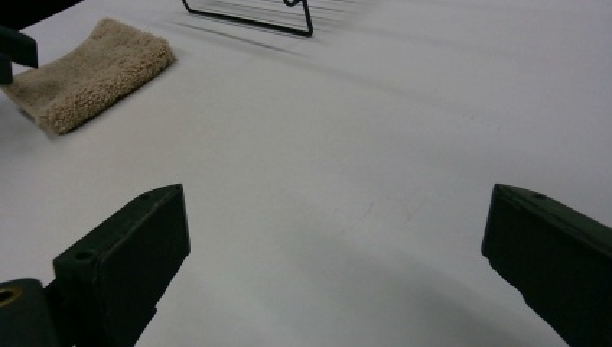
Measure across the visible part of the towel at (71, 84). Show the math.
Real size ≈ 12.5 cm
Endpoints: (28, 113), (151, 34)
Size in pixels = sqrt((151 - 28)^2 + (113 - 34)^2) = 146 px
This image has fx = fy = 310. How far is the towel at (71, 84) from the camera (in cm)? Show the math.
Distance from the camera = focal length * real size / size in pixels = 310 * 12.5 / 146 = 26.5 cm
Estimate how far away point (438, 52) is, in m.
0.22
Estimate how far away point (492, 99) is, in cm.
18.3
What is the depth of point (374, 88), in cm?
21.1
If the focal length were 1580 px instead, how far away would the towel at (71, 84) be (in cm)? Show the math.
Distance from the camera = focal length * real size / size in pixels = 1580 * 12.5 / 146 = 135.3 cm
